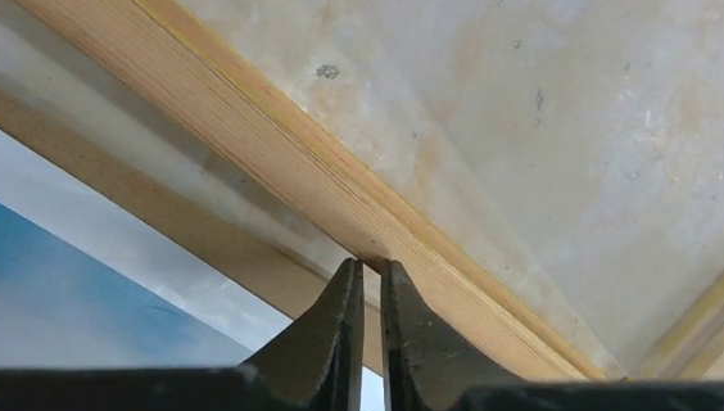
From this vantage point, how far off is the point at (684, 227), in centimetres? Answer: Around 21 centimetres.
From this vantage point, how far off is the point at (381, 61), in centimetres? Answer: Around 15 centimetres.
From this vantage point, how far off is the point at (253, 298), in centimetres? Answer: Around 16 centimetres.
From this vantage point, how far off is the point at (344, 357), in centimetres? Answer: Around 8 centimetres.
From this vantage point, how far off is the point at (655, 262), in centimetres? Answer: Around 22 centimetres.
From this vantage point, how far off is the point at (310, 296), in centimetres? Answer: Around 17 centimetres.
